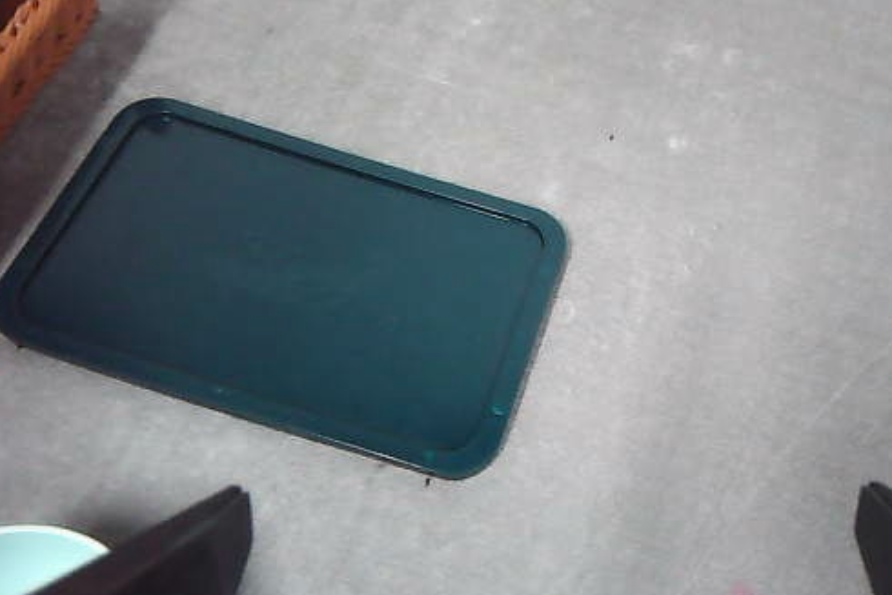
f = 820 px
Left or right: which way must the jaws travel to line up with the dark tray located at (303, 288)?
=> Left.
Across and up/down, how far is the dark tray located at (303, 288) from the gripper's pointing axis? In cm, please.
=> 13.3 cm left; 7.3 cm down.
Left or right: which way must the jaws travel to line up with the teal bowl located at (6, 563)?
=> Left.
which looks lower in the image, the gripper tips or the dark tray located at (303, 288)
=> The gripper tips.
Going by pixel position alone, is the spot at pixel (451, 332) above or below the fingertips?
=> Above.
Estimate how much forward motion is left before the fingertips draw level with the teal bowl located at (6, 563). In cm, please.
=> 17.1 cm.
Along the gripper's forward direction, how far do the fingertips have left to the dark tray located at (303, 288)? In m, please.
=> 0.308 m.
